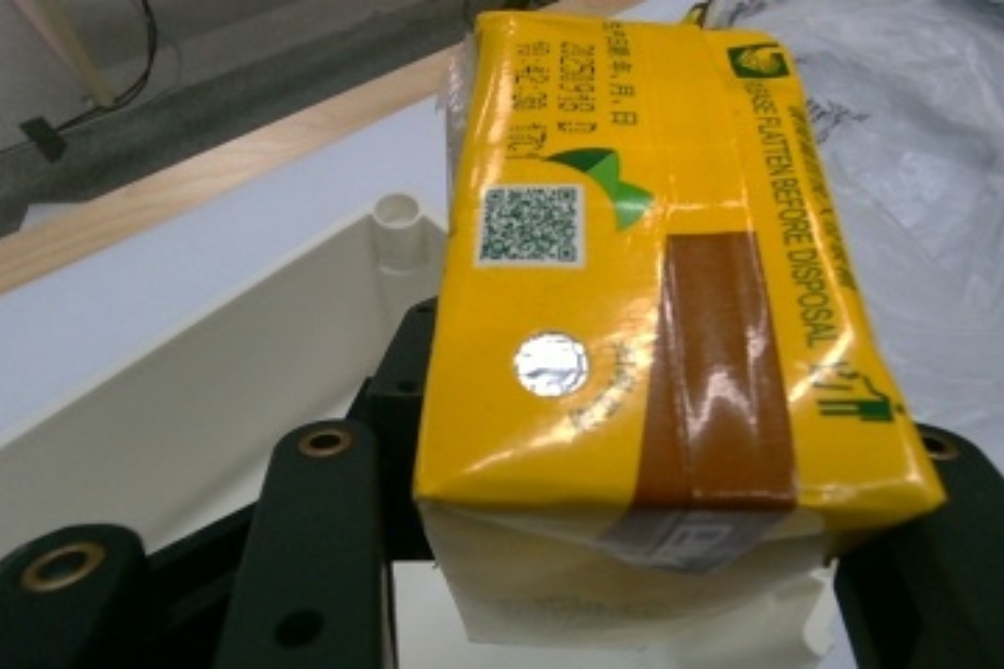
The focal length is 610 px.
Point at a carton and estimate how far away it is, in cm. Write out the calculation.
Location: (659, 280)
Edge pixels: (436, 319), (883, 361)
Span in the image = √((883 - 436)² + (361 - 319)²) = 449 px
Actual span ≈ 4.9 cm
Distance from the camera = focal length × actual span / span in the image = 610 × 4.9 / 449 = 6.7 cm
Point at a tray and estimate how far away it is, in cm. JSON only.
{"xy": [171, 419], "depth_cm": 19.9}
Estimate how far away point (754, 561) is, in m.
0.07
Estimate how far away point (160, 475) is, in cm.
21.0
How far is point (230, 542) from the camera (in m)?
0.07
